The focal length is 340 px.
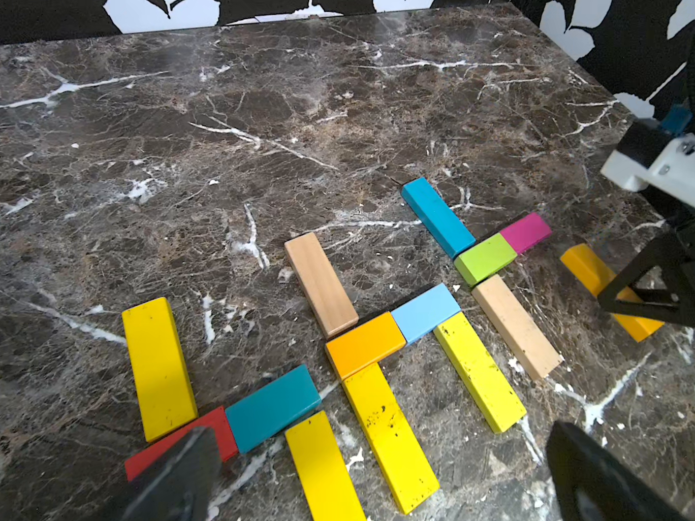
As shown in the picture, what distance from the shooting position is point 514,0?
0.68 metres

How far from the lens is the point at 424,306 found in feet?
0.98

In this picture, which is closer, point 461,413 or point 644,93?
point 461,413

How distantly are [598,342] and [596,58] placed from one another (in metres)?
0.57

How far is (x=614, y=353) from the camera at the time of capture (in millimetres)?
314

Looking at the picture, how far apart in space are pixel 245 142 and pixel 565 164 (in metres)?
0.41

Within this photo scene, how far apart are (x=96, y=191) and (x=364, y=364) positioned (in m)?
0.28

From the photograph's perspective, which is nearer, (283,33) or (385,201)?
(385,201)

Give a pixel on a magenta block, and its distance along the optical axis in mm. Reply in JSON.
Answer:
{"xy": [527, 231], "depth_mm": 352}

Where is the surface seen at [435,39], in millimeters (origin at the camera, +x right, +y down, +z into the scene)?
(147, -344, 542)

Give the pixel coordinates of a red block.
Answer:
(152, 458)

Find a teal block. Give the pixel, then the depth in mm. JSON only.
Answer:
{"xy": [273, 406], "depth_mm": 249}

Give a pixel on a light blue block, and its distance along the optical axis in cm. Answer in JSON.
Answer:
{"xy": [426, 314], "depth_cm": 29.6}

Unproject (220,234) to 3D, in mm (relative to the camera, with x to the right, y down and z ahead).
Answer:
(-115, -23, 325)

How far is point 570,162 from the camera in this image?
437mm

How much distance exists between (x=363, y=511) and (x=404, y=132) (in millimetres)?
366

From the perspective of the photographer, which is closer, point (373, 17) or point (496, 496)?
point (496, 496)

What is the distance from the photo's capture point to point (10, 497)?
0.23 meters

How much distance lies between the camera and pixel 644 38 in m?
0.52

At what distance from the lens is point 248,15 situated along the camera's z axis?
1.702ft

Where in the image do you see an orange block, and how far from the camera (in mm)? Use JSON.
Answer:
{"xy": [366, 344], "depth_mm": 276}

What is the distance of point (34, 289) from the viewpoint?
0.29m

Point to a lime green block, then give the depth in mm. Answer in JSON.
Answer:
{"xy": [484, 257], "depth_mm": 329}
